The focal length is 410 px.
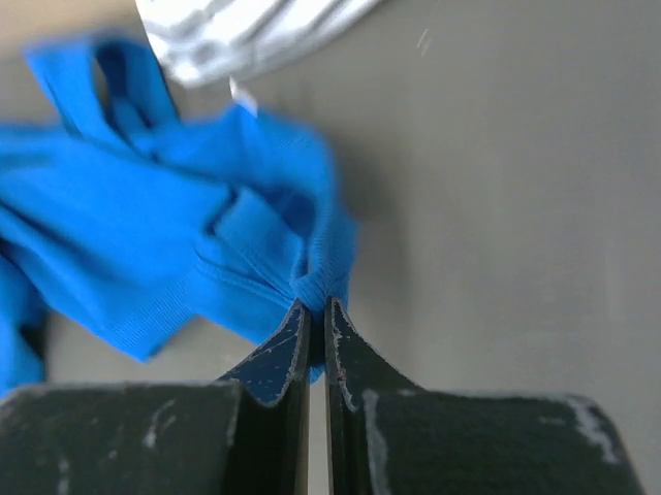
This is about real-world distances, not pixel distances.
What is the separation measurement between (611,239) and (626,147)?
0.129ft

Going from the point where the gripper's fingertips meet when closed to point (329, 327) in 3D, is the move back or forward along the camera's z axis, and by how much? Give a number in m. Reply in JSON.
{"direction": "back", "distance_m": 0.039}

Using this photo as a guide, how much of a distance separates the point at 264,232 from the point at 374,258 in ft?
0.192

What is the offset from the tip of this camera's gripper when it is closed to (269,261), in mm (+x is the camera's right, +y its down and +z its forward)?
(-22, -16, 24)

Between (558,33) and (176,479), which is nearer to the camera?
(176,479)

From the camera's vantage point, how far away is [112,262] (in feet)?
0.714

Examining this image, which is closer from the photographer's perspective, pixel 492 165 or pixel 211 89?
pixel 492 165

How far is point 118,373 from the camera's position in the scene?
0.251 meters

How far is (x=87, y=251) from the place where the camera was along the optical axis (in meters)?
0.221

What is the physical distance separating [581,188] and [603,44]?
6.2cm

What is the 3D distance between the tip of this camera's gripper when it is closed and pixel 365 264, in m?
0.060

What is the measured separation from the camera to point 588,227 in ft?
0.572

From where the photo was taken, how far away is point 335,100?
0.682ft

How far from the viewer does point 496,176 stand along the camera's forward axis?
185 mm

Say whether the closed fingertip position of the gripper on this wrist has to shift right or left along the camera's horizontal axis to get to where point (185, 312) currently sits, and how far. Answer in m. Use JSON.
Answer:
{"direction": "left", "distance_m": 0.072}

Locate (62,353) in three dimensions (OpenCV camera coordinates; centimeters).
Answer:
(-17.7, 6.8, 26.4)

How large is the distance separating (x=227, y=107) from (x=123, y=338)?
138 mm

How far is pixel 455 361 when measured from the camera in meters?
0.191

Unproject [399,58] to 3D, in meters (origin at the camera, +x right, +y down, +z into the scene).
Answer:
(0.034, -0.095, 0.198)

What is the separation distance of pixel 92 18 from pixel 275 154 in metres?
0.177

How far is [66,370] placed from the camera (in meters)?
0.263

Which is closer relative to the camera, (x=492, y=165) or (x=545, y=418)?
(x=545, y=418)

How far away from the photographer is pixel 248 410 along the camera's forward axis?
1.36 inches

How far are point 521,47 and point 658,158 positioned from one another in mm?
75

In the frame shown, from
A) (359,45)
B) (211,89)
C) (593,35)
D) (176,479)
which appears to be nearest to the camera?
(176,479)

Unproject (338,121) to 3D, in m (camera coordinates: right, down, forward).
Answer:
(0.004, -0.067, 0.208)

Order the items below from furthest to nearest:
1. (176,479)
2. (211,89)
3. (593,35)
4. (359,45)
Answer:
(211,89)
(359,45)
(593,35)
(176,479)
